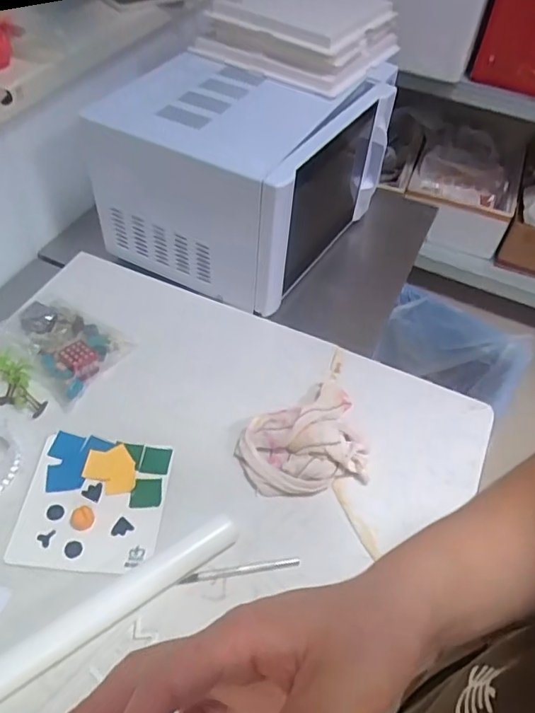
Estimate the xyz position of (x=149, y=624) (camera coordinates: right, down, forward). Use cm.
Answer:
(-12.7, 28.9, 57.9)

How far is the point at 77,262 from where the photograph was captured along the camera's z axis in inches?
37.32

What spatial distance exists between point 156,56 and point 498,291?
1.339m

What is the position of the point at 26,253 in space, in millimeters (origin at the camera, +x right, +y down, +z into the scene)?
(-433, -185, 965)

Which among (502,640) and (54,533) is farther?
(54,533)

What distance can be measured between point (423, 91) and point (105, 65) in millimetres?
893

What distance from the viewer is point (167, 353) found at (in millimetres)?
798

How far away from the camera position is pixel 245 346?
81.6cm

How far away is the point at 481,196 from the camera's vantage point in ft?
6.064

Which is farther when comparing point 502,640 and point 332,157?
point 332,157

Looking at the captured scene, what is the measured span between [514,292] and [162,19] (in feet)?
4.606

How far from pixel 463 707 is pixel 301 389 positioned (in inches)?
20.10

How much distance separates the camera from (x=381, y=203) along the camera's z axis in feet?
3.452

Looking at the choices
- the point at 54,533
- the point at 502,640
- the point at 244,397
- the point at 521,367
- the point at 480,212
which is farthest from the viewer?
the point at 480,212

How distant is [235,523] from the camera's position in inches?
24.58

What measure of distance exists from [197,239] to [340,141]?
27.0 cm

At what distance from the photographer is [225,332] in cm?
82.5

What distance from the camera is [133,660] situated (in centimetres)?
24.8

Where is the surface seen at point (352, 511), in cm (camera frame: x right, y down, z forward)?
(10.6, 19.4, 67.4)

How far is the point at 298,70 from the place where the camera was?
848 millimetres

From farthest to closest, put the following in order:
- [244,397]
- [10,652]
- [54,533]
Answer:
[244,397] → [54,533] → [10,652]

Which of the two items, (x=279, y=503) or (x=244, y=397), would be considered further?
(x=244, y=397)

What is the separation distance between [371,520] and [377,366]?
24.0 centimetres
